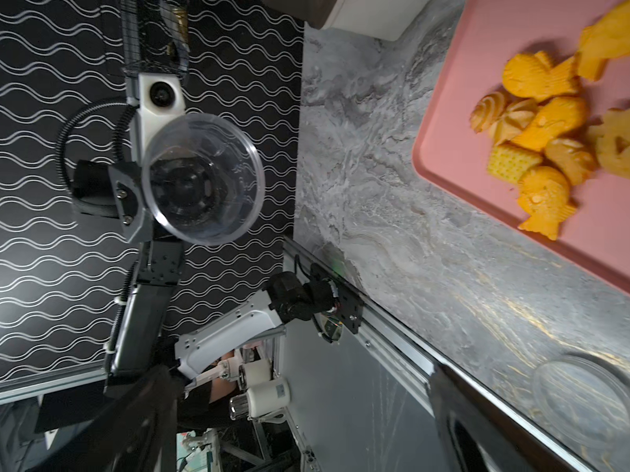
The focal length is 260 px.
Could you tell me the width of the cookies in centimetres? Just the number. 2.9
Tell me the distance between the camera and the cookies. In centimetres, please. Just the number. 22.9
